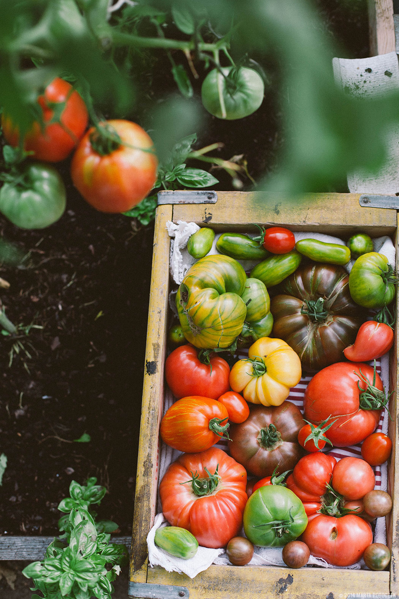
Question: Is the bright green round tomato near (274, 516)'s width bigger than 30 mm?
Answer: Yes

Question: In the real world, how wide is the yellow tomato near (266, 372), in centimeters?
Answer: About 7.9 cm

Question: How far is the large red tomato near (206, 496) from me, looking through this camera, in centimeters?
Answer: About 59.9 cm

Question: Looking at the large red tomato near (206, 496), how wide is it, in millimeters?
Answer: About 95 mm

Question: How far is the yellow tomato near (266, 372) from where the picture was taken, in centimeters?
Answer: About 62.8 cm

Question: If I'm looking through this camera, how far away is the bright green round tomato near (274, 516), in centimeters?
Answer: About 55.8 cm

